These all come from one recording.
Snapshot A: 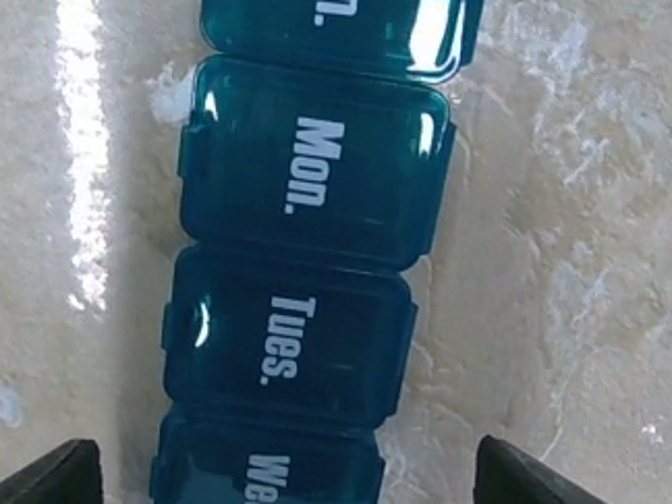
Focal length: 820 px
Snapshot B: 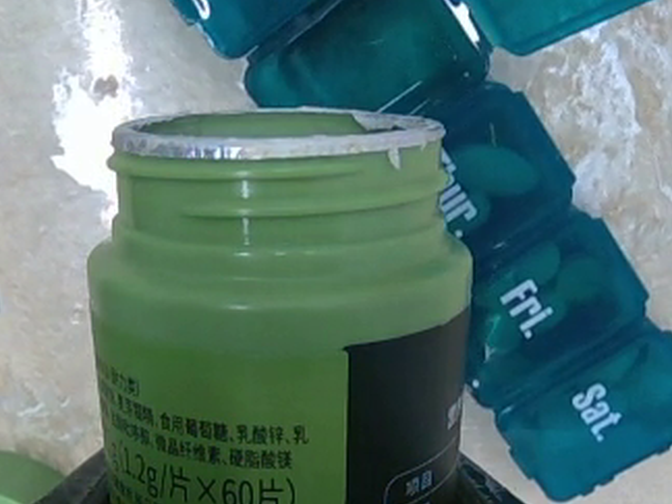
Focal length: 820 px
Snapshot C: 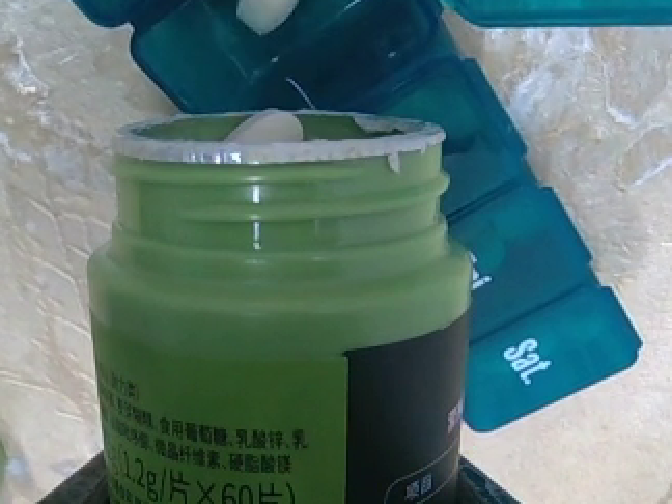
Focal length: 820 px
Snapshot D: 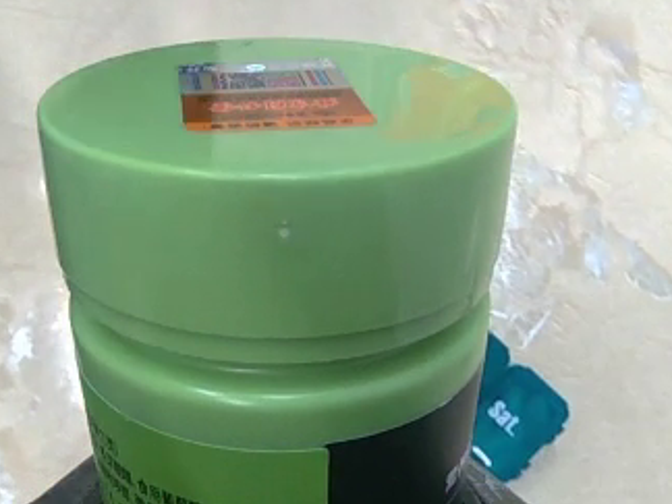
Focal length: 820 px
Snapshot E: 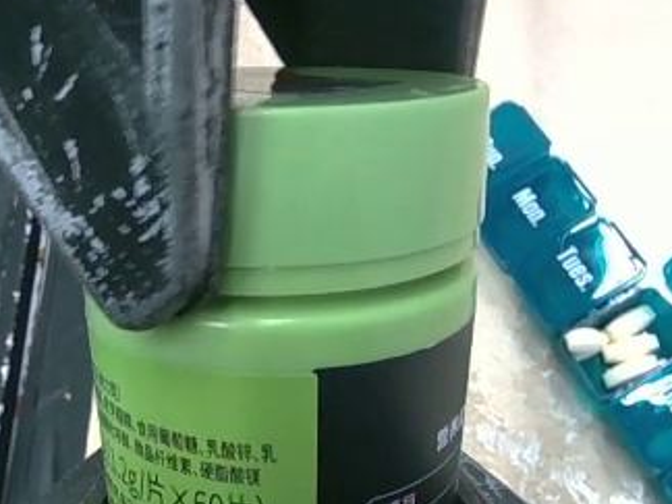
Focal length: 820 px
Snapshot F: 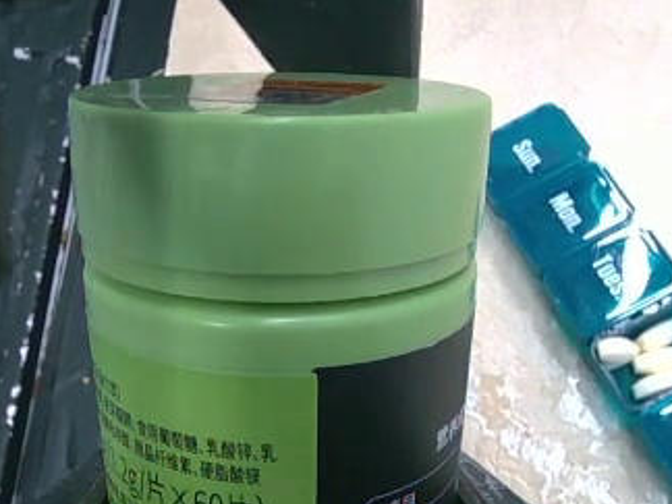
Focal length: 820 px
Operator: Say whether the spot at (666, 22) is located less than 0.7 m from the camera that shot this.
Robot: Yes.
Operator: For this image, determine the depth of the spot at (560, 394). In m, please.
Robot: 0.292
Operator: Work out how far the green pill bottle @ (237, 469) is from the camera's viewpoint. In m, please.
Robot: 0.085
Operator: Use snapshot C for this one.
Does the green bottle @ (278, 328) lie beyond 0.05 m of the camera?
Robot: Yes.
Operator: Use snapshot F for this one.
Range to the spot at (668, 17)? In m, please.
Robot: 0.346
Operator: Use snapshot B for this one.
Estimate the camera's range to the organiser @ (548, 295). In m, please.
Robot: 0.163
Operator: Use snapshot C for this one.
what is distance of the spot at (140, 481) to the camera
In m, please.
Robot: 0.094
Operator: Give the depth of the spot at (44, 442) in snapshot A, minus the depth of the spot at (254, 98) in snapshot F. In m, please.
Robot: 0.071
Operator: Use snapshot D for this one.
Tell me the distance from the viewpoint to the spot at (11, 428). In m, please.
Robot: 0.315
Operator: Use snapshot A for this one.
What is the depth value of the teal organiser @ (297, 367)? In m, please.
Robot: 0.133
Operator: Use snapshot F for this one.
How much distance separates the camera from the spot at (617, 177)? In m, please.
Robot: 0.322
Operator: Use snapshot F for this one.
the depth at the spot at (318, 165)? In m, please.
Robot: 0.077
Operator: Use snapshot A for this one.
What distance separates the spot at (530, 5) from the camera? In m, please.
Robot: 0.145
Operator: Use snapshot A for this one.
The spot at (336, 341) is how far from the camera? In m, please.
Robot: 0.132
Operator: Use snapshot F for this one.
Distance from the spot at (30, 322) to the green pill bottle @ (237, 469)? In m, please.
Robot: 0.285
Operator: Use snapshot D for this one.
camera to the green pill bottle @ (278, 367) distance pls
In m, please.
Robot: 0.075
